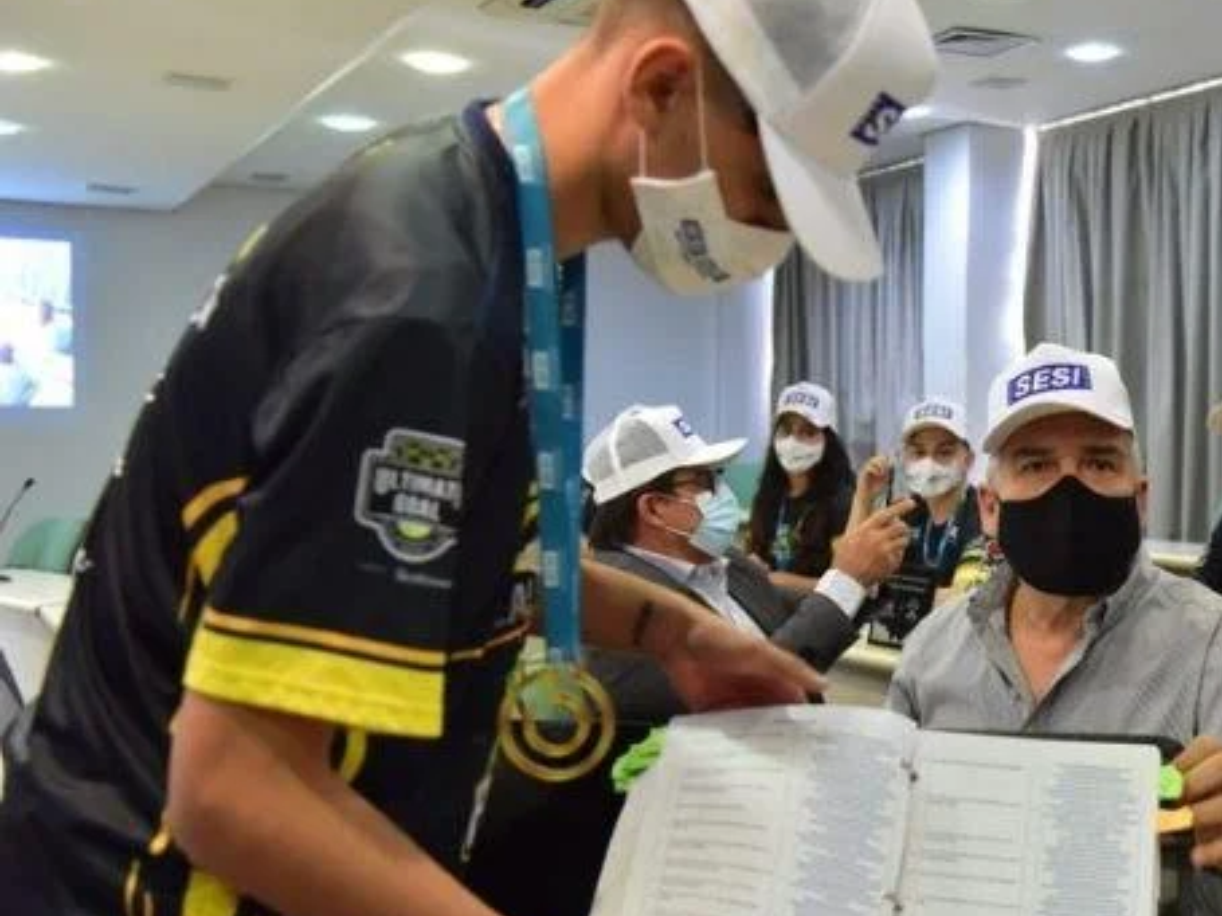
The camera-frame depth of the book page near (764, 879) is 174 cm.
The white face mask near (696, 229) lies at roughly 163 cm from the camera.
